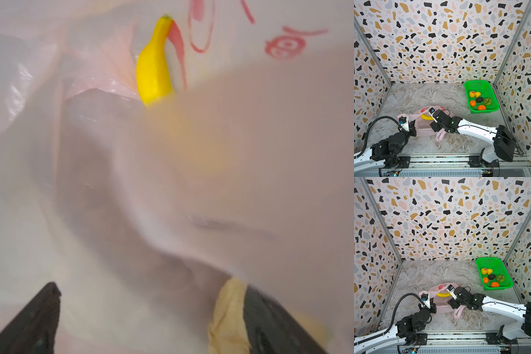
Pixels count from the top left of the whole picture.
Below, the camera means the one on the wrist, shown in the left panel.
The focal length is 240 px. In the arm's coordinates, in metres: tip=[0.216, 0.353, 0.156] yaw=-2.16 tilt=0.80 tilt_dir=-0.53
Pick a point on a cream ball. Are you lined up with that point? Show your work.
Cream ball: at (228, 312)
Going straight down, the gripper lands at: (159, 265)
Error right in the image: about 0.053 m
Error up in the image: about -0.029 m
Image right, in the arm's axes = (cos(yaw), sin(yaw)) = (cos(-2.16), sin(-2.16)) = (-0.556, -0.831)
Image up, in the arm's axes = (-sin(yaw), cos(yaw)) = (0.831, -0.556)
Move = error right * image right + error up * image up = 0.053 * (-0.556, -0.831) + (-0.029) * (0.831, -0.556) = (-0.054, -0.028) m
Target = tip + move = (0.216, 0.353) + (-0.054, -0.028) = (0.162, 0.325) m
Length of the move = sqrt((-0.054)^2 + (-0.028)^2) = 0.061 m
Lined up (within 0.02 m)? 0.061 >= 0.02, so no
